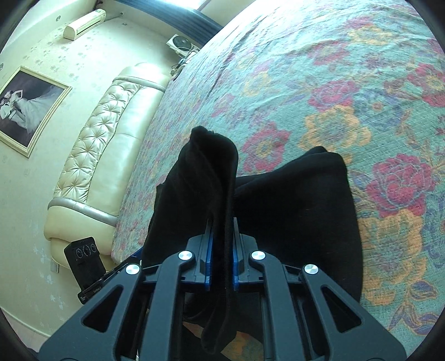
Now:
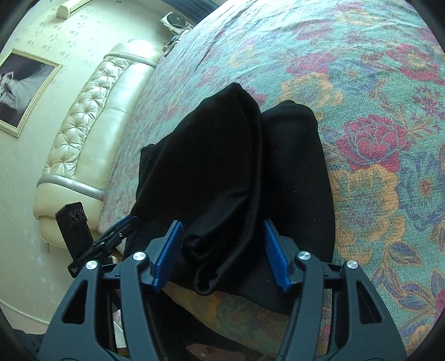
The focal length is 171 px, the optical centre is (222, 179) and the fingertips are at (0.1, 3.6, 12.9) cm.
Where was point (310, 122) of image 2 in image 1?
[340, 170]
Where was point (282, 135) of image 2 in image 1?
[314, 185]
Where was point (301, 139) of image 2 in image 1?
[332, 188]
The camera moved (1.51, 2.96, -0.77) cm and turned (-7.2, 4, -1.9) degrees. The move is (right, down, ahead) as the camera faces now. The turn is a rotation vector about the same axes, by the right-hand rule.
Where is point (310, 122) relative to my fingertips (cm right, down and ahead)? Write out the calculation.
Same point in image 1: (340, 170)
Lens distortion: too large to triangulate
Depth by eye ≈ 12.0 cm
Right of the camera ≈ 7.1 cm
Down from the camera ≈ -4.6 cm
Offset = (right, down, depth) − fingertips = (7.1, -4.6, 12.0) − (0.1, 3.6, 12.9) = (7.0, -8.2, -0.9) cm
Is that point where the fingertips would close? no
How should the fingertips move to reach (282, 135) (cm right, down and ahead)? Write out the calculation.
Same point in image 1: (314, 185)
Lens distortion: too large to triangulate
Depth by eye ≈ 12.8 cm
Right of the camera ≈ 4.8 cm
Down from the camera ≈ -3.6 cm
Offset = (right, down, depth) − fingertips = (4.8, -3.6, 12.8) − (0.1, 3.6, 12.9) = (4.7, -7.2, -0.1) cm
Is that point where the fingertips would close? no
